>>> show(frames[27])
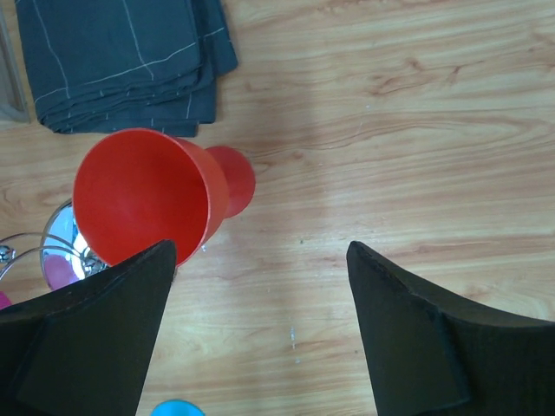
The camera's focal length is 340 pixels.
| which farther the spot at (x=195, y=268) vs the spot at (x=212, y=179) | the spot at (x=195, y=268) |
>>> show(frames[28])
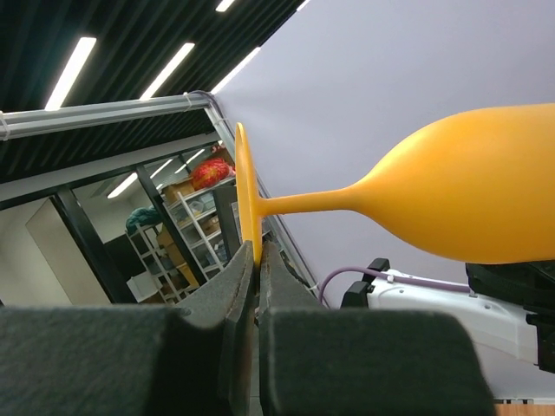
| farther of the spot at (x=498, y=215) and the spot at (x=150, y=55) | the spot at (x=150, y=55) |
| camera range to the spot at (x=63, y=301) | 3.803m |
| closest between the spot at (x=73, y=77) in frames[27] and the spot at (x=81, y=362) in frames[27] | the spot at (x=81, y=362) in frames[27] |
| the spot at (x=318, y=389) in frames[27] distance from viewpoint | 0.375m |
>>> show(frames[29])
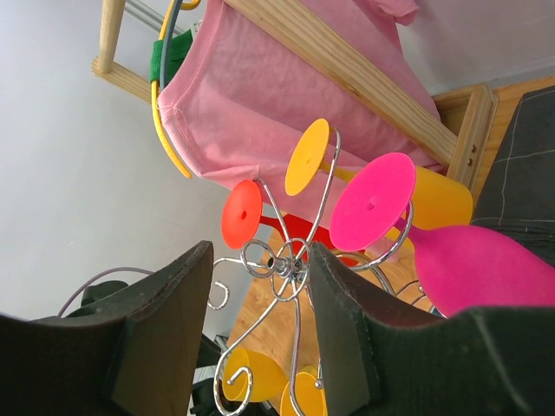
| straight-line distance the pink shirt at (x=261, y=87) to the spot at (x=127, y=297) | 0.350m |
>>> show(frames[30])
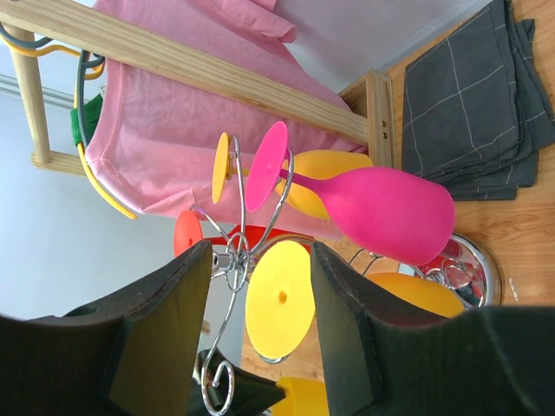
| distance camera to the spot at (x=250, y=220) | 0.423m |
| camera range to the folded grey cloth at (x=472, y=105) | 0.455m |
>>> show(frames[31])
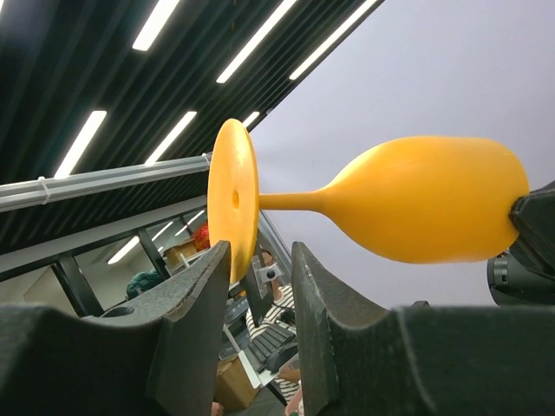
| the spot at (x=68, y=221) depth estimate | 3.690m |
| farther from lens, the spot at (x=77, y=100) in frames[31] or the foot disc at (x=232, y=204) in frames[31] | the spot at (x=77, y=100) in frames[31] |
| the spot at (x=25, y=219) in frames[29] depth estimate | 0.771m |
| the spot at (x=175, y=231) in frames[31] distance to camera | 4.665m |
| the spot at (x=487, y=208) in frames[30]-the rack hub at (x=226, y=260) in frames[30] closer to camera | the rack hub at (x=226, y=260) in frames[30] |
